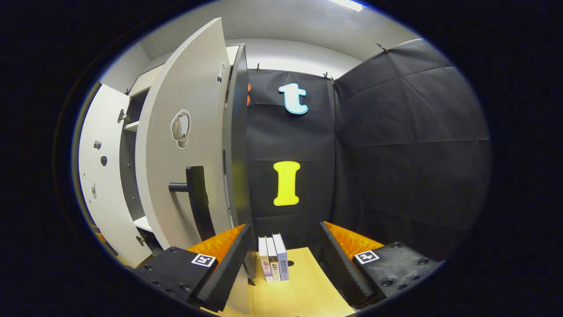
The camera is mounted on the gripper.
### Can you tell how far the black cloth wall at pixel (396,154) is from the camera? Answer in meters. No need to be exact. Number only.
0.47

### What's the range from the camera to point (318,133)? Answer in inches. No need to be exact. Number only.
34

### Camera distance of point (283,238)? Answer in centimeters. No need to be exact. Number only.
79

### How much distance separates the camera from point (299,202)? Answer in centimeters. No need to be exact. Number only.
82

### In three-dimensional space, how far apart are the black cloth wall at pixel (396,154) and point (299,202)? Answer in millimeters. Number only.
620

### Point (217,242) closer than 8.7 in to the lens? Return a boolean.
True

